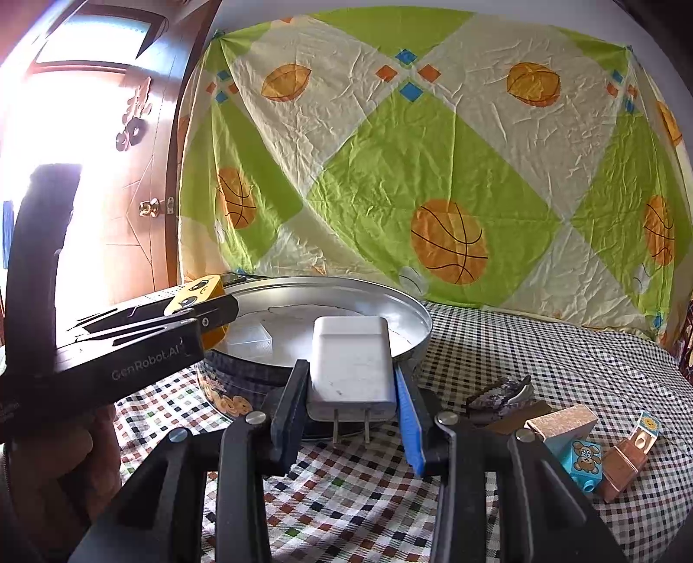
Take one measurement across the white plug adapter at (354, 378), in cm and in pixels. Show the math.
Actual span ≈ 3.5 cm
Edge pixels: (310, 380), (394, 378)
Span in the image = √((394 − 310)² + (380 − 378)²) = 84 px
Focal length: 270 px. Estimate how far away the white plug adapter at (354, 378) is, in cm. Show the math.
Depth = focal length × actual span / span in the image = 270 × 3.5 / 84 = 11.2 cm
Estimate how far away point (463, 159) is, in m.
0.419
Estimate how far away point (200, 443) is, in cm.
6.3
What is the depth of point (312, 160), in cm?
51.7
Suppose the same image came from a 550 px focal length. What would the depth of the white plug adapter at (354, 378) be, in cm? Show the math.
Depth = focal length × actual span / span in the image = 550 × 3.5 / 84 = 22.9 cm
